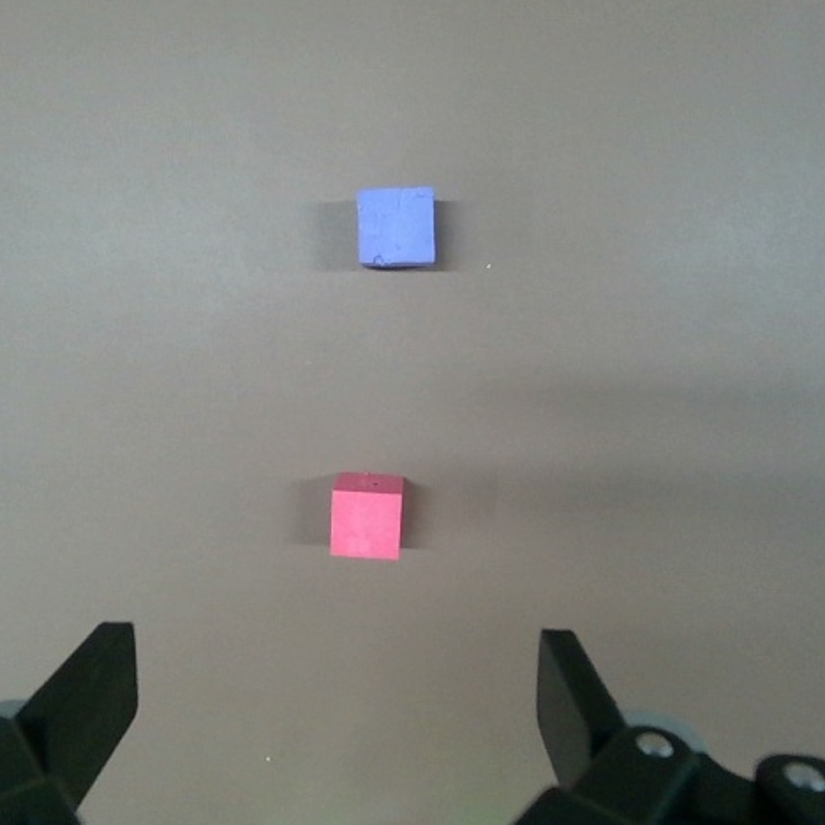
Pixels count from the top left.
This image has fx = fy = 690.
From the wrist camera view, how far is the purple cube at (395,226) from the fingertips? 434mm.
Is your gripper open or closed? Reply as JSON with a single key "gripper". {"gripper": "open"}
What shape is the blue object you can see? A cube
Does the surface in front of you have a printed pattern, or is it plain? Plain, no printed pattern
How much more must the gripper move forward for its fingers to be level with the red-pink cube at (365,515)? 420mm.
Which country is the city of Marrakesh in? Marrakesh is in Morocco.
